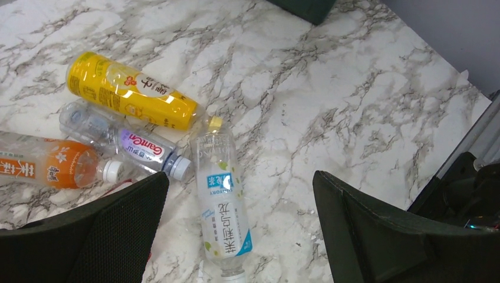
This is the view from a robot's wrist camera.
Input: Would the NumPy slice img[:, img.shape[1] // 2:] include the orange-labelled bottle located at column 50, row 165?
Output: no
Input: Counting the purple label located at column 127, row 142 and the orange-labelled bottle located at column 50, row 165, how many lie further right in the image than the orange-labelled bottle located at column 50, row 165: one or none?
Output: one
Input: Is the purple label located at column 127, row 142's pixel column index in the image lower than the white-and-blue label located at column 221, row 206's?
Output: yes
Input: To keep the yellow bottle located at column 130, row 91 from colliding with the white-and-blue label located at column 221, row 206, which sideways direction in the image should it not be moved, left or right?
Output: right
